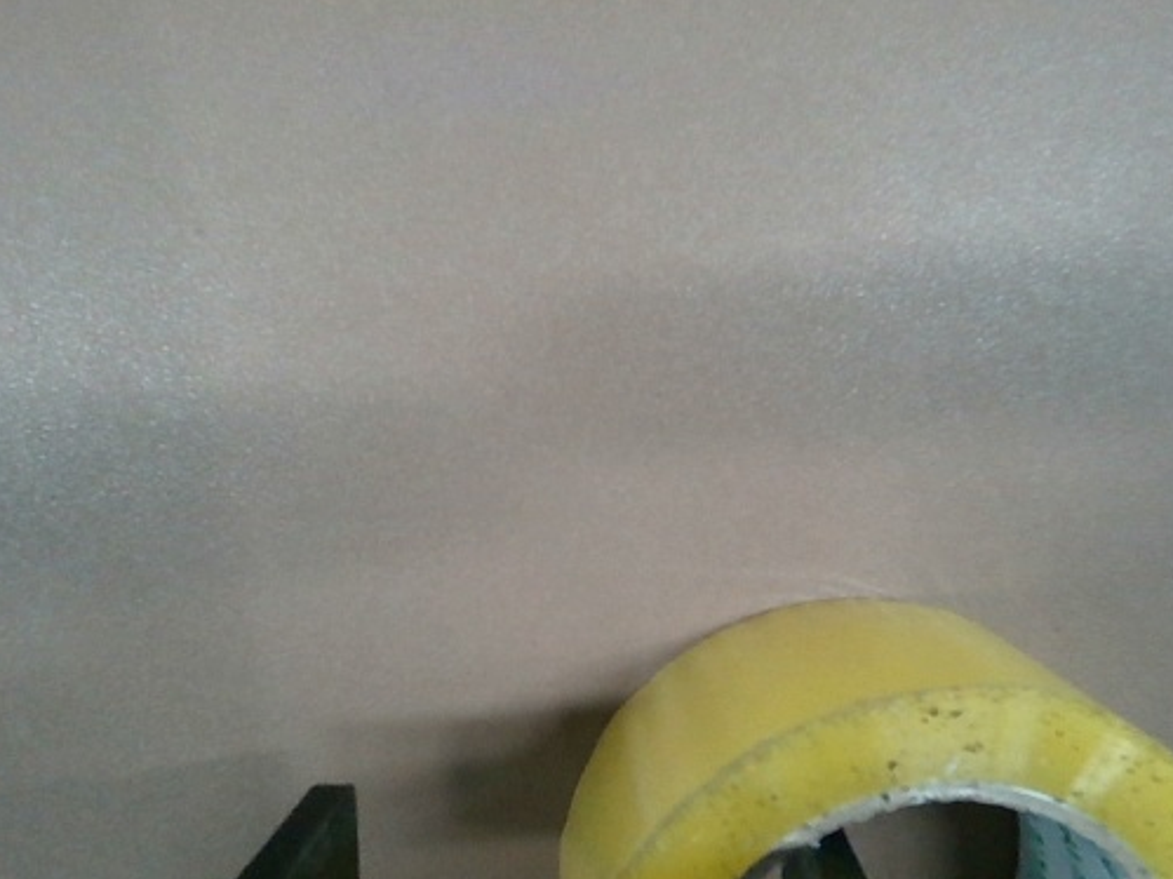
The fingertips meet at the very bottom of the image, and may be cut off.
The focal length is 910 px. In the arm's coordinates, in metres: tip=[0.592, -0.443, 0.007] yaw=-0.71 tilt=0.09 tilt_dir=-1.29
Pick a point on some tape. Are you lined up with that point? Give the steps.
Tape: at (809, 720)
Where the gripper would land: (568, 857)
Error right in the picture ≈ 0.034 m
Error up in the picture ≈ 0.039 m
Picture right, in the arm's axes = (cos(yaw), sin(yaw)) = (cos(-0.71), sin(-0.71)) = (0.758, -0.652)
Picture up, in the arm's axes = (-sin(yaw), cos(yaw)) = (0.652, 0.758)
Move = error right × picture right + error up × picture up = 0.034 × (0.758, -0.652) + 0.039 × (0.652, 0.758) = (0.051, 0.007) m
Goal = tip + move = (0.592, -0.443) + (0.051, 0.007) = (0.643, -0.436) m
Length of the move = √(0.051² + 0.007²) = 0.051 m
Lined up (within 0.02 m)? 0.051 ≥ 0.02, so no
